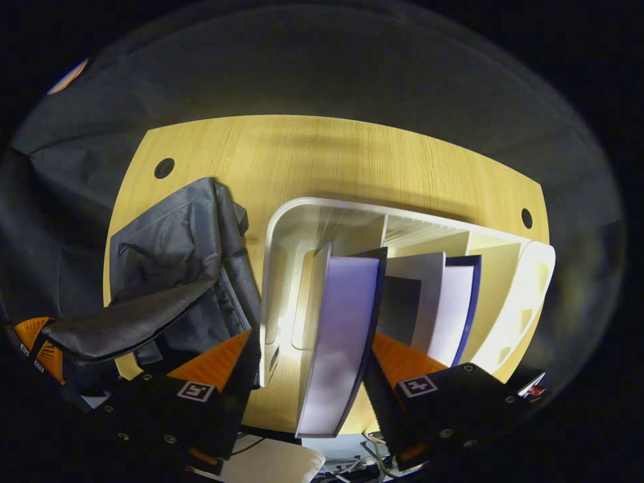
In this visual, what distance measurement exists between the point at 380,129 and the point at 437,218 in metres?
0.32

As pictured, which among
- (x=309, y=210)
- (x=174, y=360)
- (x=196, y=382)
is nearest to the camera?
(x=196, y=382)

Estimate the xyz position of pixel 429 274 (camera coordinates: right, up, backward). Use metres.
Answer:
(0.068, -0.023, -0.121)

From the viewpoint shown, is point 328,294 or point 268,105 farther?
point 268,105

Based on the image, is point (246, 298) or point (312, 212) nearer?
point (312, 212)

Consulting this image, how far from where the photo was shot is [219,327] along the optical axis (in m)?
0.28

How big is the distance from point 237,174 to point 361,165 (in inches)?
8.78

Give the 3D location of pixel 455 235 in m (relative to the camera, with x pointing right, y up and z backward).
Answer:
(0.128, 0.008, -0.176)

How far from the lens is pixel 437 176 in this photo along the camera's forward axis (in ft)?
1.18

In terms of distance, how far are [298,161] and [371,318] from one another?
0.33 metres

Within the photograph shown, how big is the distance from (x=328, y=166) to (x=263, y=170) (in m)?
0.11

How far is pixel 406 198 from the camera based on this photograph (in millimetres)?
354

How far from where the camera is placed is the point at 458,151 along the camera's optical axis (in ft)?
1.22

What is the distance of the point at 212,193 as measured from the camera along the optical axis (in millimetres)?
306

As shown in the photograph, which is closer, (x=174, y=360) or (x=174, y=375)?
(x=174, y=375)

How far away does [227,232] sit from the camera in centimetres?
30.9

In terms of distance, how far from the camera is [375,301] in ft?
0.34

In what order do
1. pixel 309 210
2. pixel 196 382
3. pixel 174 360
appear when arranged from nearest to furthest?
pixel 196 382, pixel 309 210, pixel 174 360

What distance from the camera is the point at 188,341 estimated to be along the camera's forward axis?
276 millimetres

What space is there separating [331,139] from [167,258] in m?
0.38

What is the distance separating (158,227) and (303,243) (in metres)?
0.25

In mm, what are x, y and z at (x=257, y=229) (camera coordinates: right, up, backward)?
(-104, 22, -335)

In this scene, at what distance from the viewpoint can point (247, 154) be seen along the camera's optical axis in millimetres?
351
